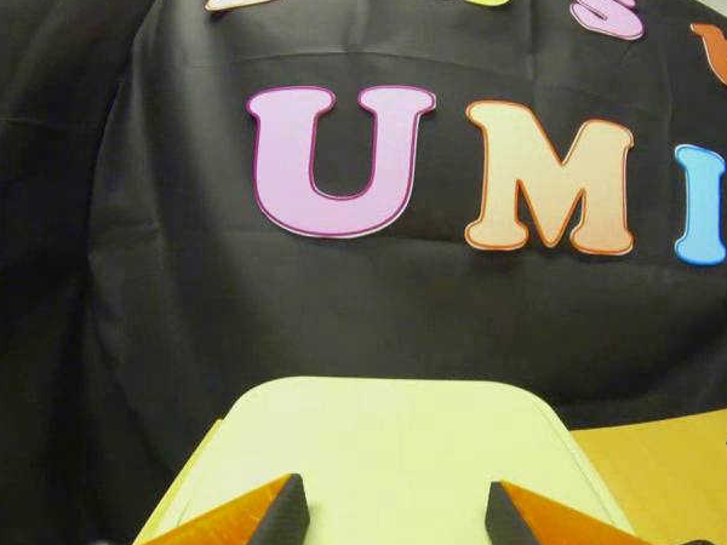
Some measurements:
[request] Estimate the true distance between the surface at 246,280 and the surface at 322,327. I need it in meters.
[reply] 0.163 m
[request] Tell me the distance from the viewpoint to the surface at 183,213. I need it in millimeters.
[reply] 628 mm
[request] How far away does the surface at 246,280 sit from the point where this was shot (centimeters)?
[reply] 64.2 cm
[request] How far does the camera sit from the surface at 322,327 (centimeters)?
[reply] 65.1 cm
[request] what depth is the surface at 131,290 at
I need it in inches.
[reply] 25.6 in
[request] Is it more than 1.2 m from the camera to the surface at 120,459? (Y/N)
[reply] N
